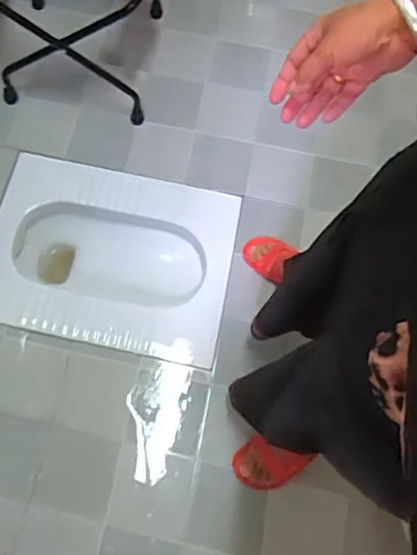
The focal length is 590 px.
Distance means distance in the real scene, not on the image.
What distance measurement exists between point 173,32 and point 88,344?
0.958m

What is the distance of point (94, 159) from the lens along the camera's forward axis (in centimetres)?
149.2

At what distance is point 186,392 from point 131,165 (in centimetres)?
59.1

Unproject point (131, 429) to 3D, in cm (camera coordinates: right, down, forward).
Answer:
(-16.1, 31.0, 125.4)

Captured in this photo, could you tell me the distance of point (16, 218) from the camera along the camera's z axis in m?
1.439

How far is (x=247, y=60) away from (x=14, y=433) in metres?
1.145

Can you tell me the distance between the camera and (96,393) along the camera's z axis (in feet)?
4.173

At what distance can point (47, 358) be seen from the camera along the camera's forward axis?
1282 mm

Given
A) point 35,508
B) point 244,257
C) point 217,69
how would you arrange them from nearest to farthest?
point 35,508, point 244,257, point 217,69

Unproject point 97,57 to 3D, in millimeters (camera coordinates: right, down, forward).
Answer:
(-316, -627, 1618)

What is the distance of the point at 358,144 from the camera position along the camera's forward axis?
172.2 centimetres

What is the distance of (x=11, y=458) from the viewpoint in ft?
3.948

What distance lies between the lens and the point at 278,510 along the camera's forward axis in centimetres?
122.8

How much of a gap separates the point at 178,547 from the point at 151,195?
781 millimetres

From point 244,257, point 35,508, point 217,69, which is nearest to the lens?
point 35,508

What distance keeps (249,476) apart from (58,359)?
46.0 centimetres

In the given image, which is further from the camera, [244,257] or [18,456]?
[244,257]

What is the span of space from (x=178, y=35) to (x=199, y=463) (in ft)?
3.832

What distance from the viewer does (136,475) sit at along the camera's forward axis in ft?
4.006

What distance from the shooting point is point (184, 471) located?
124.1 centimetres

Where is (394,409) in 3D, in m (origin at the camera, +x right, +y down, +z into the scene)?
(0.115, 0.081, 0.386)

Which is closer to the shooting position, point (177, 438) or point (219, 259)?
point (177, 438)
